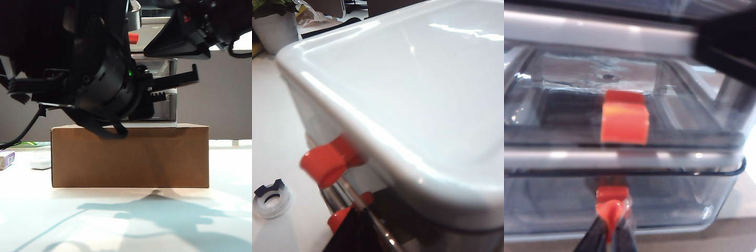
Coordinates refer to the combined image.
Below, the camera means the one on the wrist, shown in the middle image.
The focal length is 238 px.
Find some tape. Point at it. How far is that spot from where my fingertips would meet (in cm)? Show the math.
Where the fingertips would meet: at (359, 218), depth ≈ 9.6 cm
Tape: at (272, 201), depth ≈ 35.2 cm
Ahead = object depth - fingertip depth = 35.2 - 9.6 = 25.6 cm
Right of the fingertips ≈ -15.2 cm
Down from the fingertips ≈ 7.5 cm
Distance = √(ahead² + right² + down²) = √(25.6² + (-15.2)² + 7.5²) = 30.7 cm
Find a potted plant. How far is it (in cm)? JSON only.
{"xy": [274, 29], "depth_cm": 78.4}
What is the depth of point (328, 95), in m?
0.09
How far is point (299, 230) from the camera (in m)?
0.31
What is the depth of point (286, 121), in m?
0.52
